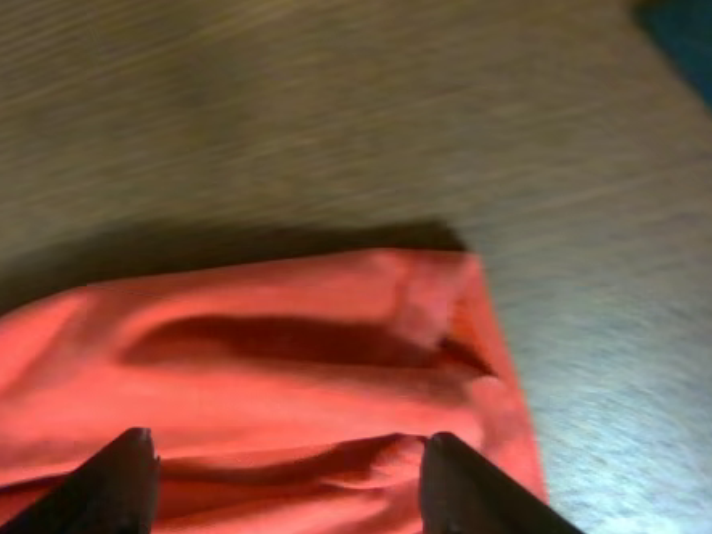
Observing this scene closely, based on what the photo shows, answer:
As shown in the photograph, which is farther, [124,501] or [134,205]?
[134,205]

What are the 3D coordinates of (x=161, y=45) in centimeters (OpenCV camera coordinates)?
(-6.1, -7.0, 15.7)

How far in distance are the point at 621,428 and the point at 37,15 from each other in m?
0.23

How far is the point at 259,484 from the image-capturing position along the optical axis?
176mm

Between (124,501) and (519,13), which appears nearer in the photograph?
(124,501)

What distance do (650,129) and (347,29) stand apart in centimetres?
9.4

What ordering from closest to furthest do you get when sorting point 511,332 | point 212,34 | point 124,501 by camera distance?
point 124,501 < point 212,34 < point 511,332

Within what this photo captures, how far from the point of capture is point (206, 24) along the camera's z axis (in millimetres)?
155

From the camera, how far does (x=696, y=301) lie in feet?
0.58

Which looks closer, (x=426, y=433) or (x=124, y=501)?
(x=124, y=501)

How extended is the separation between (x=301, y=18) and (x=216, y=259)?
0.08 meters

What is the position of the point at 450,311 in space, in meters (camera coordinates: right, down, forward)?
(0.028, 0.013, 0.164)

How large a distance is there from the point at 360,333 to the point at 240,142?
0.235ft

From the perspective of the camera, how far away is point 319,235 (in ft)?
0.56

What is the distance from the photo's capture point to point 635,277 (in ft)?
0.57

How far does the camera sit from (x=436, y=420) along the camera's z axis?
6.21 inches

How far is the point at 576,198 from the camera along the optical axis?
0.17 meters

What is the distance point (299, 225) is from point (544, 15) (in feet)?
0.31

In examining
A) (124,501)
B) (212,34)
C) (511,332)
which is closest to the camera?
(124,501)

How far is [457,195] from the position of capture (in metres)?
0.17

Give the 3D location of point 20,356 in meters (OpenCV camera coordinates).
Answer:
(-0.112, 0.030, 0.161)

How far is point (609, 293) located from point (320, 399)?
0.321 feet

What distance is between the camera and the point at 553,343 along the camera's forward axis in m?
0.18
